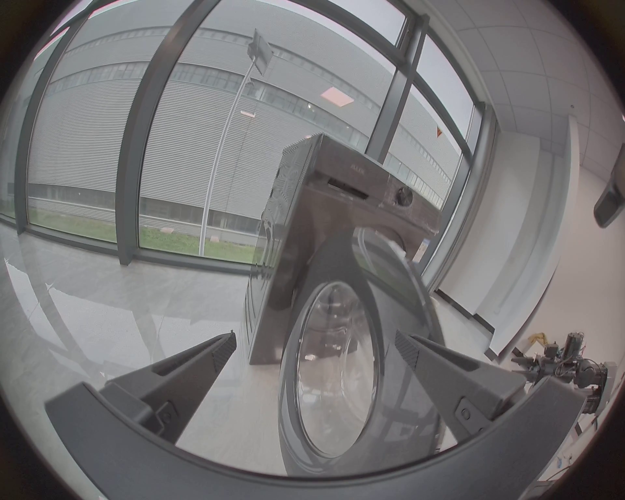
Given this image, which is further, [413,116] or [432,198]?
[432,198]

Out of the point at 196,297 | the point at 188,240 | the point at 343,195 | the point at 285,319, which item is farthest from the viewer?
the point at 188,240

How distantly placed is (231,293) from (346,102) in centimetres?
146.8

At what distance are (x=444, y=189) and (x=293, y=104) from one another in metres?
1.976

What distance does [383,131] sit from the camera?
39.57 inches

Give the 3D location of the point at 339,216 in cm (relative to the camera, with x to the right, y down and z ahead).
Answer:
(6.9, -7.9, 40.8)

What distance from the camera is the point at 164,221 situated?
852mm

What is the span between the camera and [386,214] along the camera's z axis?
451 millimetres

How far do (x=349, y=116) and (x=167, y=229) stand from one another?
1.442 metres

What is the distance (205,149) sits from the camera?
2.563 feet

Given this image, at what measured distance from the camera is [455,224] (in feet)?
5.756

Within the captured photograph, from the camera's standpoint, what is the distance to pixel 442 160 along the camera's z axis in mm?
1461

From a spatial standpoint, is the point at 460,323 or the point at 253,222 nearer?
the point at 253,222

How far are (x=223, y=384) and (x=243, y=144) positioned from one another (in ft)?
3.863

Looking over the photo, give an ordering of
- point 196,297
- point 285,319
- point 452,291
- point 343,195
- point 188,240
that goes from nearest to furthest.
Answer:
1. point 343,195
2. point 285,319
3. point 196,297
4. point 188,240
5. point 452,291

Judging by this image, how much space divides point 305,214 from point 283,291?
0.719ft

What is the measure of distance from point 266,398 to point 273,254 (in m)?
0.550

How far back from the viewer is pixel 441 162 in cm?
146.7

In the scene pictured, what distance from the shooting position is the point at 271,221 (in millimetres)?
527

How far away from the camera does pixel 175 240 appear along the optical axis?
0.928 metres

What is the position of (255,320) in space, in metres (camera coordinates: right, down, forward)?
(-0.187, 0.239, 0.524)

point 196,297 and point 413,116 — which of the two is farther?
point 413,116

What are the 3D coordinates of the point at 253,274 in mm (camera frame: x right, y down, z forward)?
(-241, 106, 680)
